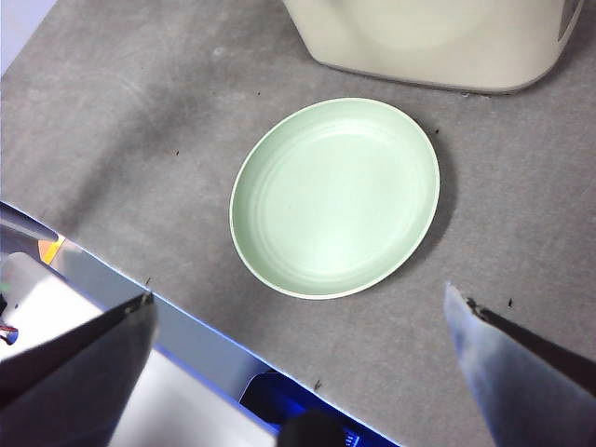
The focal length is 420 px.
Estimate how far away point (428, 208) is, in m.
0.34
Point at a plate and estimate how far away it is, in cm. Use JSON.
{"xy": [335, 196], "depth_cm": 39.3}
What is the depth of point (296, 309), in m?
0.37
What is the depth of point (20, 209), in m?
0.57
